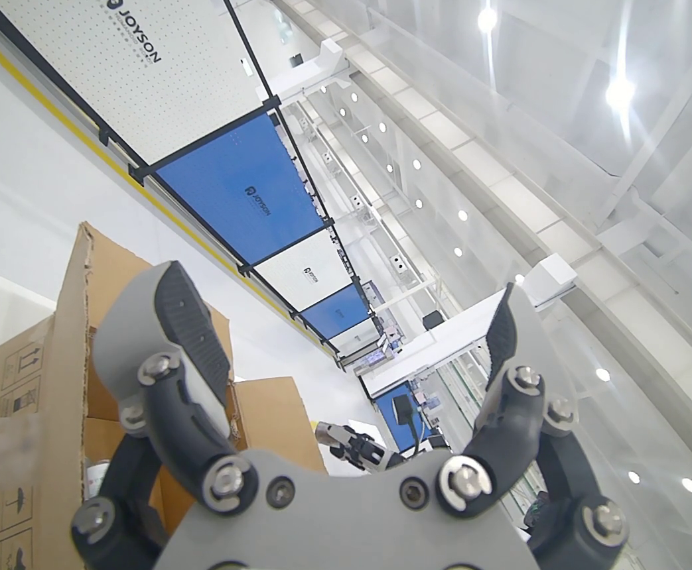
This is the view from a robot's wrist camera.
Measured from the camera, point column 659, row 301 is 171.9 in away.
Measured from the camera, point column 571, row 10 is 143.3 in away.
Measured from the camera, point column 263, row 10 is 313.4 in away.
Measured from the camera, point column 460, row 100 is 236.4 in away.
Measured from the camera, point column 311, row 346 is 184.4 in away.
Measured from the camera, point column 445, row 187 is 274.9 in away.
